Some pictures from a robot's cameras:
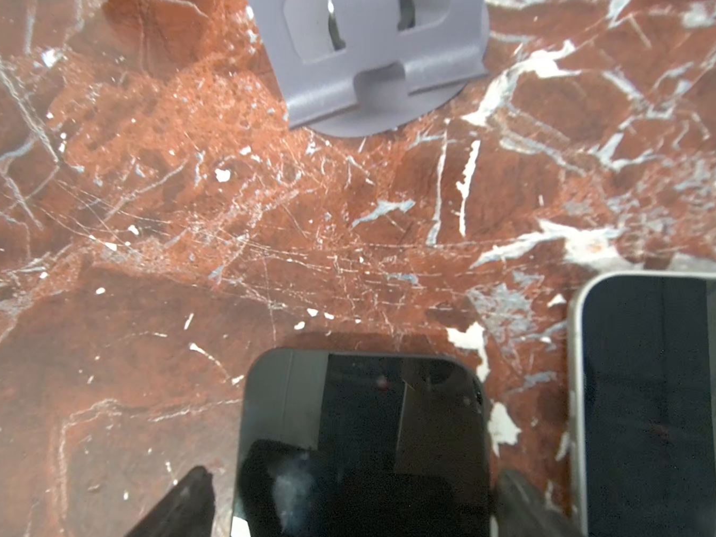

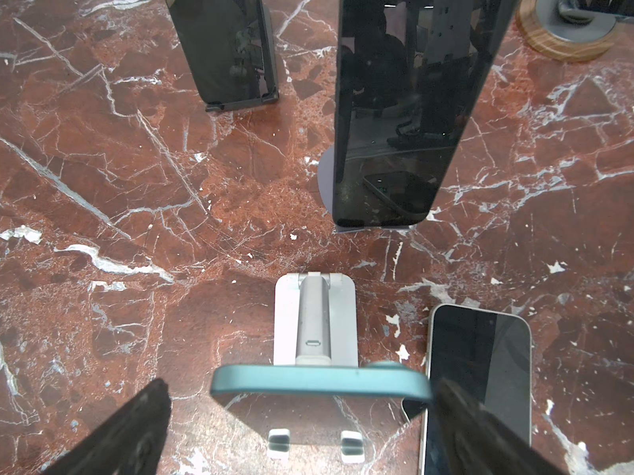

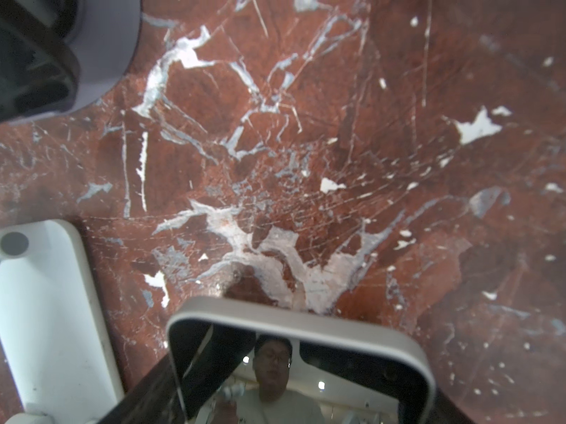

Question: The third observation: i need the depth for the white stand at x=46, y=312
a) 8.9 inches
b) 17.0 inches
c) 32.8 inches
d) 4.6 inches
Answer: d

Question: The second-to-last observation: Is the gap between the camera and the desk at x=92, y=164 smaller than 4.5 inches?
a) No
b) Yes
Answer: a

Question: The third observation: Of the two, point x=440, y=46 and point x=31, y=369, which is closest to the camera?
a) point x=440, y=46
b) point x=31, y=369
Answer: a

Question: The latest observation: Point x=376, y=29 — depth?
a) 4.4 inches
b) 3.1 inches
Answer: b

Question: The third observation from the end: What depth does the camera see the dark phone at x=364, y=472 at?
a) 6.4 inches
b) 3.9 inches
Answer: b

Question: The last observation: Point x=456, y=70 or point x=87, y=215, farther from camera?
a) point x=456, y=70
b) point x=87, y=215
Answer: b

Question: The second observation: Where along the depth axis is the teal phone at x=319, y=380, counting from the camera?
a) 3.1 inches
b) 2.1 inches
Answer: a

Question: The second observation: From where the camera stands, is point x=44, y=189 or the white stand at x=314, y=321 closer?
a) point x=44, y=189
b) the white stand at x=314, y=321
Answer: b

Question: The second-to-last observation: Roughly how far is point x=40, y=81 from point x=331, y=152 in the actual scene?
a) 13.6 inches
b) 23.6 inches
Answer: a

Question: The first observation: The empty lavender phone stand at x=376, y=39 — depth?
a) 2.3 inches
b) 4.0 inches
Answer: b

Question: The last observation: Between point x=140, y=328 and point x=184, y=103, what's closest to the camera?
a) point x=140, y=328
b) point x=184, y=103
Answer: b

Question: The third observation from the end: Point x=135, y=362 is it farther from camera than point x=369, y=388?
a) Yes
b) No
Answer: a

